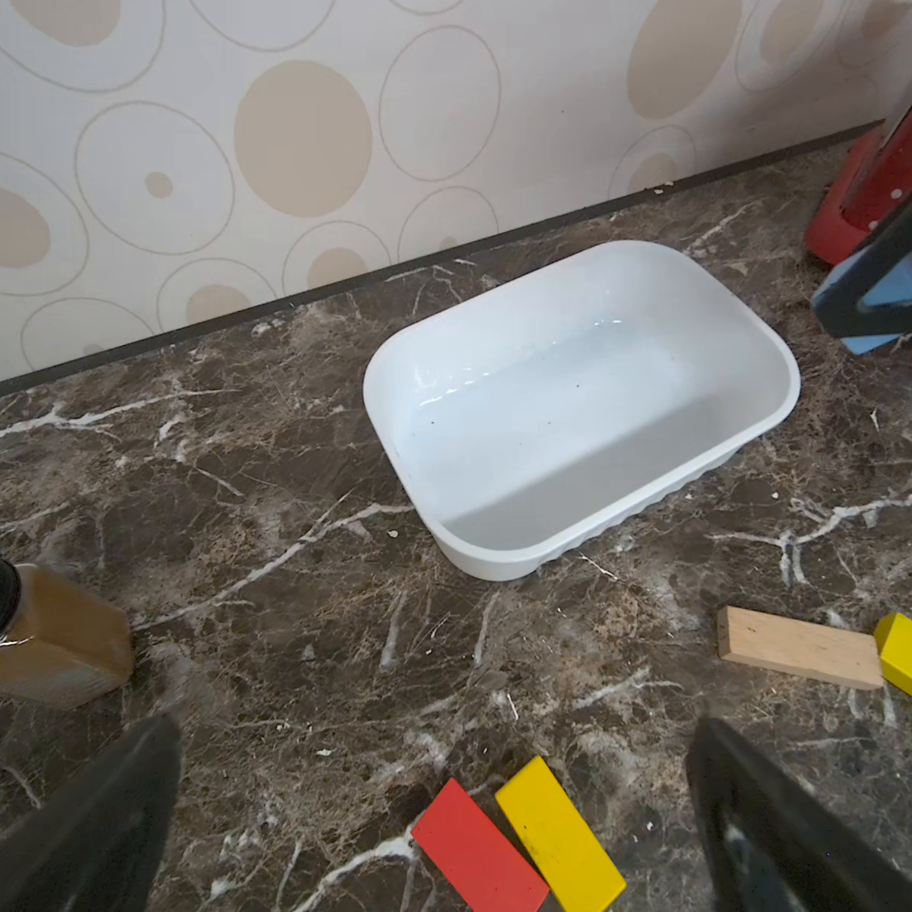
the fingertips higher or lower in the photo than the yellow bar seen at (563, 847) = higher
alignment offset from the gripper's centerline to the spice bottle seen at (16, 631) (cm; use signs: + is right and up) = [-18, -8]
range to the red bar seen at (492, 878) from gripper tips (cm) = 19
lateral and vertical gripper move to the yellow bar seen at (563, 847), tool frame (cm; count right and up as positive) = [6, -17]
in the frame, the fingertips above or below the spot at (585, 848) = above
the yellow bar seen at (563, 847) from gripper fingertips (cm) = 19
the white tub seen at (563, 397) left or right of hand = right
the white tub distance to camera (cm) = 37
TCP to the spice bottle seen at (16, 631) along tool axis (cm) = 10
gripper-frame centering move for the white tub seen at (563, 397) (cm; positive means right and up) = [9, -5]
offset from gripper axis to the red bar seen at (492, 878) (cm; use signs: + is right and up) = [3, -17]
